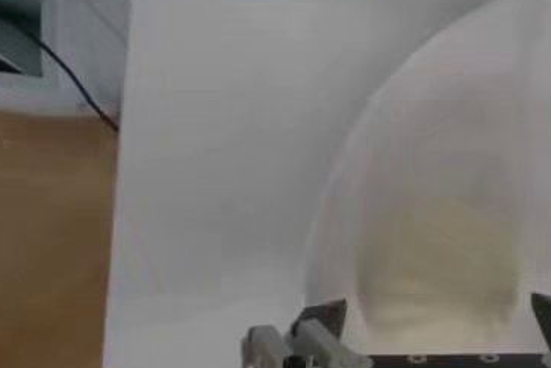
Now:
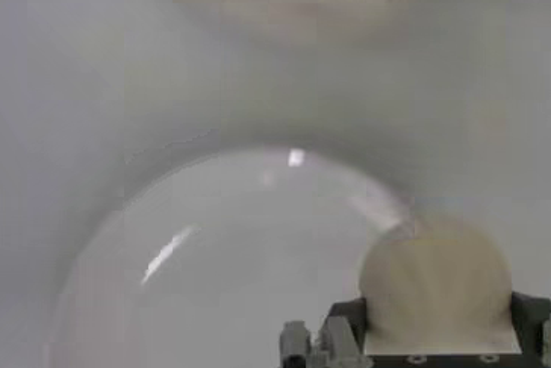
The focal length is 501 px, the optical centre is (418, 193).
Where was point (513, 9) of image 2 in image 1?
out of view
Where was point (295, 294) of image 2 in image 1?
out of view
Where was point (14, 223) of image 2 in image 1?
[263, 73]
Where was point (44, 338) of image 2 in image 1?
[294, 249]
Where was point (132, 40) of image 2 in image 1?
out of view
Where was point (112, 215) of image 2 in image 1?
[402, 69]
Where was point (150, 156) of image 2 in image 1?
out of view
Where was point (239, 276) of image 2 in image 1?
out of view
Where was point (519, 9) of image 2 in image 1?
out of view
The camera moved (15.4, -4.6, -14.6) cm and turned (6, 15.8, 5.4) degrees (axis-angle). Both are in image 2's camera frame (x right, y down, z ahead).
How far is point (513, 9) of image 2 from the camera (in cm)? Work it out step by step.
Match in image 1: out of view, so can't triangulate
Depth by eye ≈ 54.6 cm
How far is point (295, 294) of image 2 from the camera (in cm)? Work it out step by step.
Match in image 1: out of view, so can't triangulate
Depth by eye ≈ 43.5 cm
